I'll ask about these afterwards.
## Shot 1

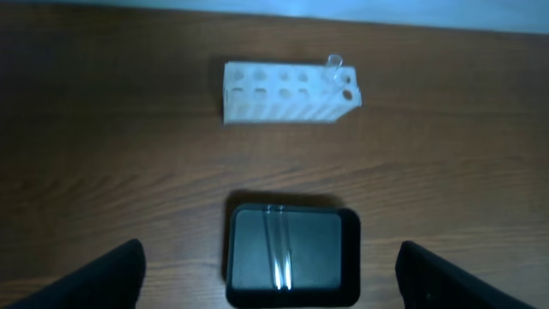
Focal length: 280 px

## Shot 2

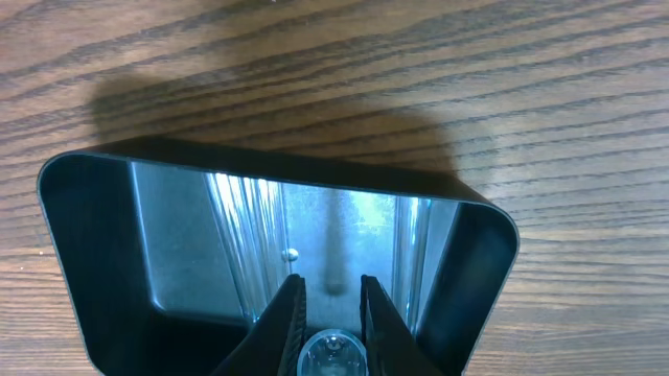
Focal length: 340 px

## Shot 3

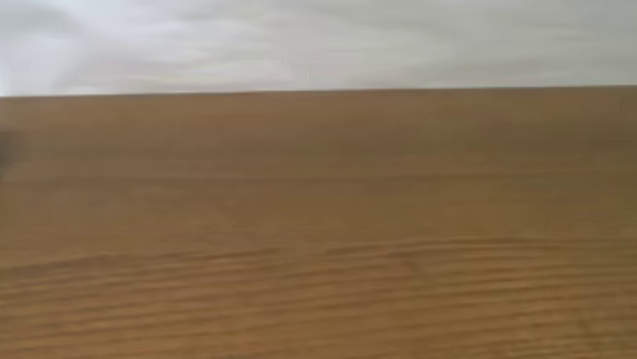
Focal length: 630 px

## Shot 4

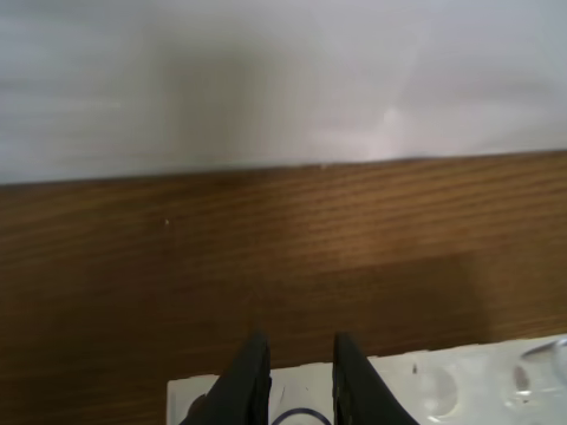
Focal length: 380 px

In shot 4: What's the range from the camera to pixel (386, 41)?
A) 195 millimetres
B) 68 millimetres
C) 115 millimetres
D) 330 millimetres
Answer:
A
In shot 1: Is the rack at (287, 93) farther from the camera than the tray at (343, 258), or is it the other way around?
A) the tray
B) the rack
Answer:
A
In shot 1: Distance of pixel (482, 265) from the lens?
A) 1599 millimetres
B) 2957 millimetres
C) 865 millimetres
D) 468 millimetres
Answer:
D
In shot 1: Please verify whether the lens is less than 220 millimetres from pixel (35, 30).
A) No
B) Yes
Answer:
A
